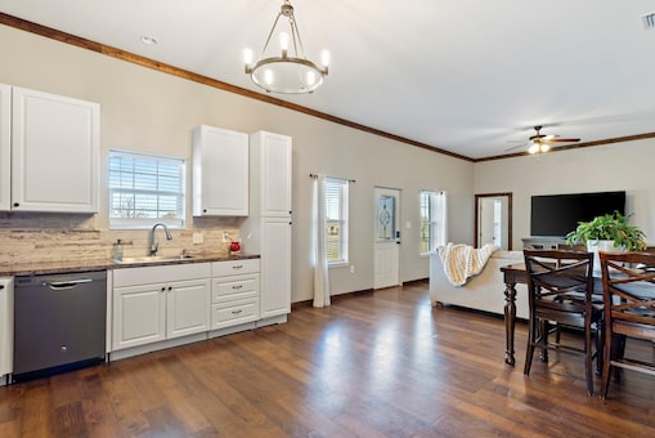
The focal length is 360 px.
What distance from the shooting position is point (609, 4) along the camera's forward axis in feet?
9.30

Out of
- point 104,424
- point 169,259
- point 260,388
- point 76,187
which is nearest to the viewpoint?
point 104,424

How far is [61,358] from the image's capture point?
112 inches

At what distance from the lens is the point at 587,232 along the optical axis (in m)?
3.08

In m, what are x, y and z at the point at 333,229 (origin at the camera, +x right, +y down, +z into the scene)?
(0.11, 0.19, 5.94)

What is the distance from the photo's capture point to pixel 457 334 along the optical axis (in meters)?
3.92

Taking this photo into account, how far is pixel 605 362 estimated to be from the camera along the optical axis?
2463 millimetres

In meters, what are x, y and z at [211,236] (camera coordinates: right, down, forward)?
(-1.39, 0.21, 4.29)

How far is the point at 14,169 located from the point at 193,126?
1761mm

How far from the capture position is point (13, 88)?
2853mm

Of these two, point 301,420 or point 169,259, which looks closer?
point 301,420

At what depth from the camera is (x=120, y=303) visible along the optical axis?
3.14 m

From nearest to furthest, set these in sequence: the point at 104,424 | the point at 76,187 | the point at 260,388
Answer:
the point at 104,424
the point at 260,388
the point at 76,187

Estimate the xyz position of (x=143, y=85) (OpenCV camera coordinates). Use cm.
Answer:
(-196, -142, 383)

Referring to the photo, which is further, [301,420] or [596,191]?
[596,191]

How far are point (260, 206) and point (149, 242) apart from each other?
1.25 meters

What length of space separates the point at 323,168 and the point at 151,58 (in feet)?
8.78

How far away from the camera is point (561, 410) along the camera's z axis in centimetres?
234

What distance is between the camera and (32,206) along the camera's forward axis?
115 inches

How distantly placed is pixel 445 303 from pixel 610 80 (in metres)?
3.41

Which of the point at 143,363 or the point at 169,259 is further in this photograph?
the point at 169,259

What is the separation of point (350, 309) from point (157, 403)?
3.03 m

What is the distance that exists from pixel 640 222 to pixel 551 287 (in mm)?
5777
